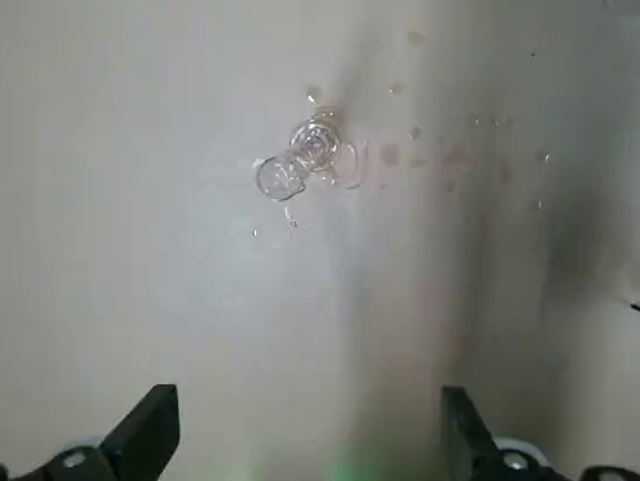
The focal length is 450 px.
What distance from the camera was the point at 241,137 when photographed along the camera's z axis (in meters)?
0.534

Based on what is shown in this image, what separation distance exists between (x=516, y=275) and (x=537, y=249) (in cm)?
4.2

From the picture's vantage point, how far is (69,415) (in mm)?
681

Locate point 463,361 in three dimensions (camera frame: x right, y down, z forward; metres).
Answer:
(0.196, 0.166, 0.598)

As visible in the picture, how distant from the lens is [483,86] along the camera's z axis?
0.495m

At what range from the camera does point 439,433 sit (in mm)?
635

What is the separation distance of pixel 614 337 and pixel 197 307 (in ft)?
1.831

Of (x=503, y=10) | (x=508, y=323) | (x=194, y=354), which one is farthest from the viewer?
(x=194, y=354)

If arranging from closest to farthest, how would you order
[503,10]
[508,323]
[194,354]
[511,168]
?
[503,10] → [511,168] → [508,323] → [194,354]

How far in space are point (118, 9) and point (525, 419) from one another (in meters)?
0.736

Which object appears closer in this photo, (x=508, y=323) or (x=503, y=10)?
(x=503, y=10)

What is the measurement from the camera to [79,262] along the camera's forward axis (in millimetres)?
602

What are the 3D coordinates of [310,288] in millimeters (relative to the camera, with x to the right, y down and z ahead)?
(-12, 63, 585)

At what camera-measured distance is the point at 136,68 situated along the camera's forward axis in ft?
1.712

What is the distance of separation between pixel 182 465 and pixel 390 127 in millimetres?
592

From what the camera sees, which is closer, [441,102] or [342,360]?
[441,102]

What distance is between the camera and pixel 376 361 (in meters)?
0.609

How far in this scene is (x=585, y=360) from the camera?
58.3cm

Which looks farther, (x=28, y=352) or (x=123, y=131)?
(x=28, y=352)

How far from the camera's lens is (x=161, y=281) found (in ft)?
1.969

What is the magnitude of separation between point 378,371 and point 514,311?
198mm

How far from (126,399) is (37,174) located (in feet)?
1.112

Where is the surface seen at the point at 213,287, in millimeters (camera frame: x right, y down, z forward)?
(-141, 62, 596)
